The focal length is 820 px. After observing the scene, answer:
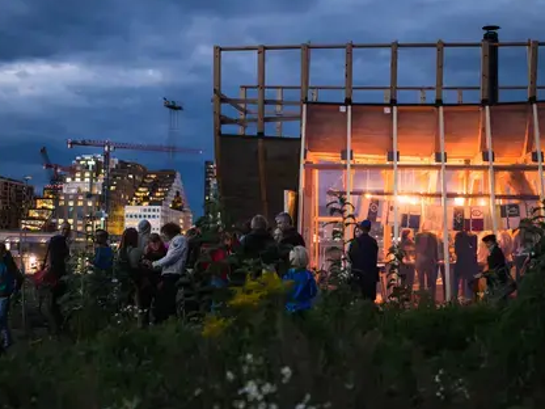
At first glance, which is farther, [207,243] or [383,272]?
[383,272]

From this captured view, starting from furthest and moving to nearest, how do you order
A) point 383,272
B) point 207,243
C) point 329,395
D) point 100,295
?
point 383,272 > point 100,295 > point 207,243 > point 329,395

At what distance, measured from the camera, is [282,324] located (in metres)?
3.73

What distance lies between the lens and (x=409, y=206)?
1648 centimetres

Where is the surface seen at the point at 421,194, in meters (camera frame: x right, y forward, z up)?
(2.97, 16.54, 0.20)

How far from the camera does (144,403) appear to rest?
10.3ft

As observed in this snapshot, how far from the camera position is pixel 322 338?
3760mm

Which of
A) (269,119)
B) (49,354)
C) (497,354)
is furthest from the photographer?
(269,119)

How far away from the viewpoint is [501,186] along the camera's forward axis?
1652 cm

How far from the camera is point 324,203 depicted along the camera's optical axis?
1677cm

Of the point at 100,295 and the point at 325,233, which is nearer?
the point at 100,295

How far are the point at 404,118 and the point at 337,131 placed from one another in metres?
1.45

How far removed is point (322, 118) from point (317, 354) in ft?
47.6

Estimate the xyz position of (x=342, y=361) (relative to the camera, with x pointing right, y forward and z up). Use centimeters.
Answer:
(29, 338, -64)

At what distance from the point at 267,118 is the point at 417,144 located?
3.40m

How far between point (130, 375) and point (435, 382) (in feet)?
4.37

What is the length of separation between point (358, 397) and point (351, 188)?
13.8m

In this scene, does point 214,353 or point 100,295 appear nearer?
point 214,353

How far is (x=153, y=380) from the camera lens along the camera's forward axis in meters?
3.45

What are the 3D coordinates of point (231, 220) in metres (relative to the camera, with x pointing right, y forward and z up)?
(-0.38, 7.67, -0.15)

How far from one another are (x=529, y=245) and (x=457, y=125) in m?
11.6

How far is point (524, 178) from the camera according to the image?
1665 centimetres

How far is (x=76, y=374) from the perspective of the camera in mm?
3731
